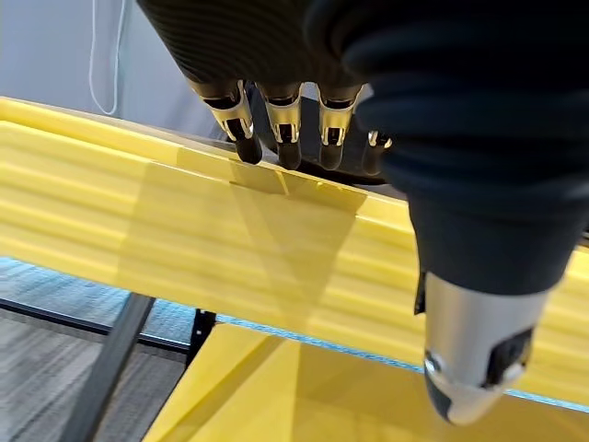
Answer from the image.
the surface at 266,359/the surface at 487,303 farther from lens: the surface at 266,359
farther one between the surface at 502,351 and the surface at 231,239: the surface at 231,239
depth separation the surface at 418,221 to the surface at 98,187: 1.9 in
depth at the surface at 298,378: 16.5 in
